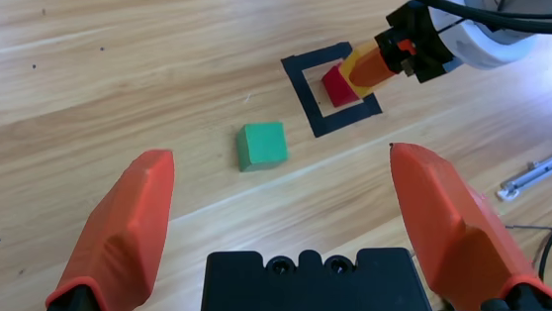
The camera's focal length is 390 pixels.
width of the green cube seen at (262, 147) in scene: 6 cm
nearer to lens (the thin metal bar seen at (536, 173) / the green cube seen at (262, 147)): the green cube
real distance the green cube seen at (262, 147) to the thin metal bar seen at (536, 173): 39 cm
